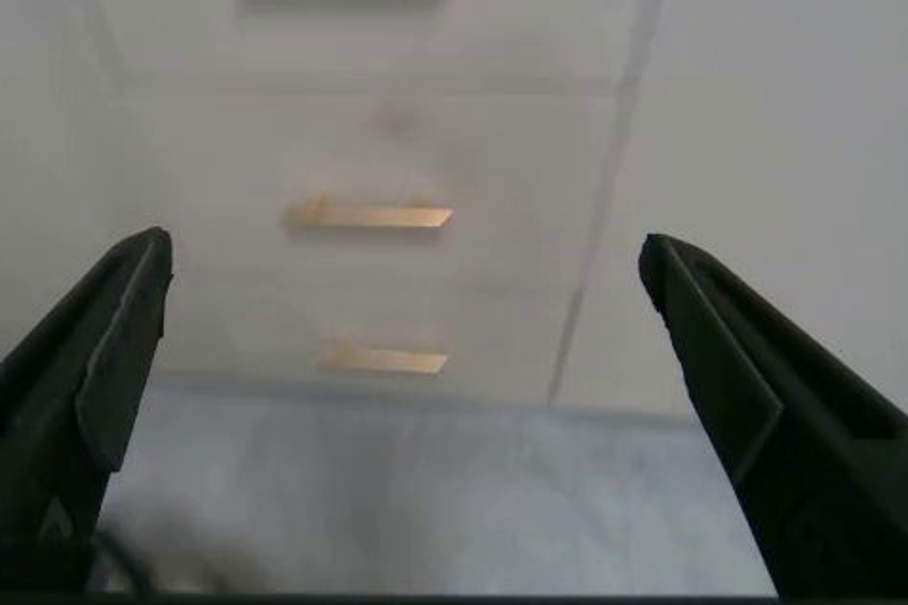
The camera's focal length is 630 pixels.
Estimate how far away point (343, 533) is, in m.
0.74
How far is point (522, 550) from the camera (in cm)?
71.2
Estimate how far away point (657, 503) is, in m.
0.74
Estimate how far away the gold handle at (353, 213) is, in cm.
59.8
